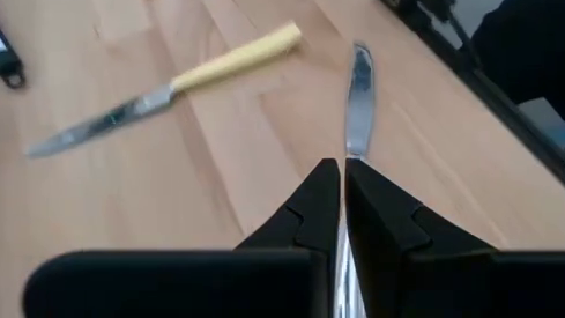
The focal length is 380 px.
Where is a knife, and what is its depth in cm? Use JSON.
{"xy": [277, 42], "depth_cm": 30.7}
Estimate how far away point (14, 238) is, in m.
0.22
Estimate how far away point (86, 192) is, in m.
0.24
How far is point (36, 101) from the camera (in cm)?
28.2
